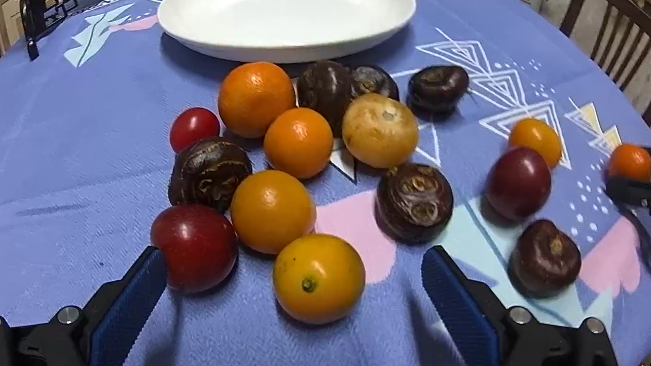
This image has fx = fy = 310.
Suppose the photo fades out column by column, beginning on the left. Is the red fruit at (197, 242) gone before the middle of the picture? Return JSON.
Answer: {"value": "yes"}
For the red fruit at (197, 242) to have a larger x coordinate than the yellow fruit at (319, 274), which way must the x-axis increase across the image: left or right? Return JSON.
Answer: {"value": "left"}
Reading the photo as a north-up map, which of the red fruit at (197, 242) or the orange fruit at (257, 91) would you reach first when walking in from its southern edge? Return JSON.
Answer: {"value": "the red fruit"}
